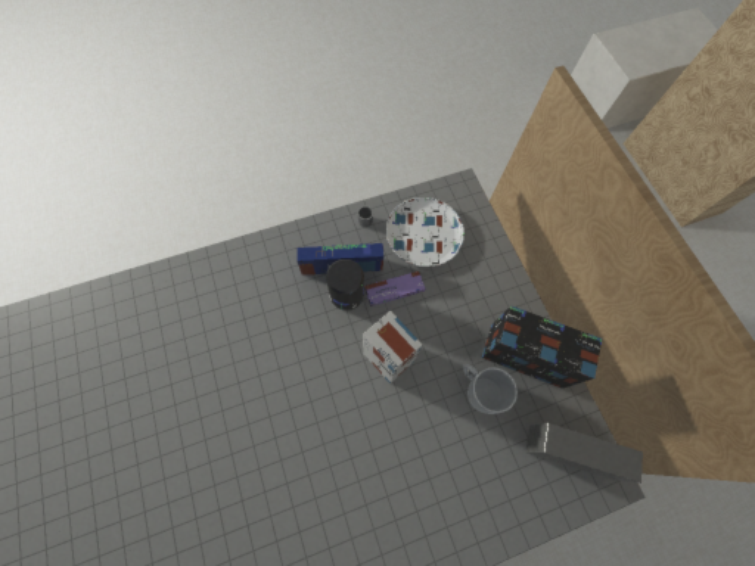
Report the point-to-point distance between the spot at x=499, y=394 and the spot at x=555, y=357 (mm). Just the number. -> 154
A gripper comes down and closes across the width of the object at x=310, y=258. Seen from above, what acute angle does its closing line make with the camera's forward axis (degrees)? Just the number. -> 4
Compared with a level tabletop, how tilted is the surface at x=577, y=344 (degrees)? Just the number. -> 0
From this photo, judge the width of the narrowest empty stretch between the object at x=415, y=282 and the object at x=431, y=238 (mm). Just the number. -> 10
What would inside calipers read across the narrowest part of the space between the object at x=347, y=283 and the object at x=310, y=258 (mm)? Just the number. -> 15
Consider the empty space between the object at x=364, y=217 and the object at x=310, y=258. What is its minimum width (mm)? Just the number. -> 78
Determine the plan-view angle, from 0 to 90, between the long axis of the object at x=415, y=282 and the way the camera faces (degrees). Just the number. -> 69
